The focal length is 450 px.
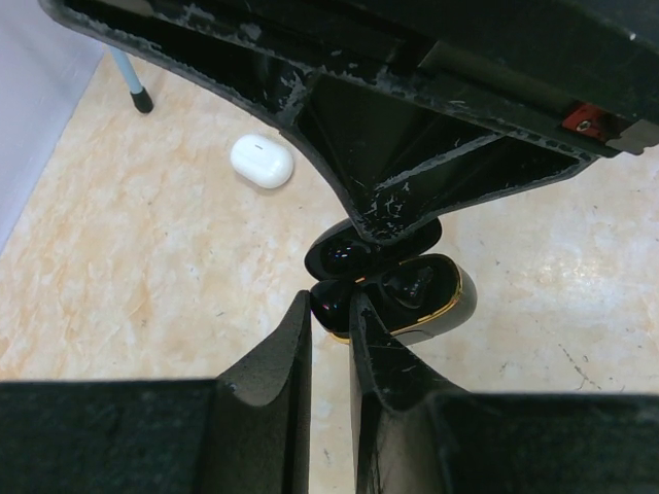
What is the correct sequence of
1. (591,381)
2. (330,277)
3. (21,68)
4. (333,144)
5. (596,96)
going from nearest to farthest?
(596,96) → (333,144) → (330,277) → (591,381) → (21,68)

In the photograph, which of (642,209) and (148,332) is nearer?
(642,209)

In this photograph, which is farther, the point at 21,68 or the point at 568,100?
the point at 21,68

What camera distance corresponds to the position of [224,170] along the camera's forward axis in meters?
0.430

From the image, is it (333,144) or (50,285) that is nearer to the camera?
(333,144)

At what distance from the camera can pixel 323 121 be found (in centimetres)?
9.9

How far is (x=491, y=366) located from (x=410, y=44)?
0.259 meters

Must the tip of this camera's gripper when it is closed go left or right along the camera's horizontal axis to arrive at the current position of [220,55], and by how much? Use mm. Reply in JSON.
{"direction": "left", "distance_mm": 19}

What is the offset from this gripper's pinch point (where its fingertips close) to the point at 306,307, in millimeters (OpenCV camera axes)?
(-8, -2, -20)

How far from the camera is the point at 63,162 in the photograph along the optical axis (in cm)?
54.5

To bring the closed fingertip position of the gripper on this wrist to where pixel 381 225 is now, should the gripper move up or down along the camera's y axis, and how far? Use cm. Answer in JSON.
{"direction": "up", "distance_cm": 2.6}

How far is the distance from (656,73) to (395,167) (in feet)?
0.198

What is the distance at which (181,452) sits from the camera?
0.103 feet

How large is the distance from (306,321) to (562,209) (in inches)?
9.72

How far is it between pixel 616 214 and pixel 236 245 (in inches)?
11.45

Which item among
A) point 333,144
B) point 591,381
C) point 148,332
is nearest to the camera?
point 333,144

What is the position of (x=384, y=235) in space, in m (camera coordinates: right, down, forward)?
(0.018, -0.004, 0.143)

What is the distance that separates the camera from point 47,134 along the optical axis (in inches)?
22.69

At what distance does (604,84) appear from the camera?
0.203 ft

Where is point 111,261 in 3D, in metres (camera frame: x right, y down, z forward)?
(-0.221, 0.015, 0.452)

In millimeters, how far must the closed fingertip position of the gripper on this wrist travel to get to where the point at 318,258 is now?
20

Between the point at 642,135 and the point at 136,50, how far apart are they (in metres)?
0.080

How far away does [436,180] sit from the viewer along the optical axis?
0.123m

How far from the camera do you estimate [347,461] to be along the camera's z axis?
298 mm

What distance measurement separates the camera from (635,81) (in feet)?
0.202

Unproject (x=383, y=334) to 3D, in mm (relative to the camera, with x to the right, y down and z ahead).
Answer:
(13, 21, 106)

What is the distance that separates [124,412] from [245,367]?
0.180 ft
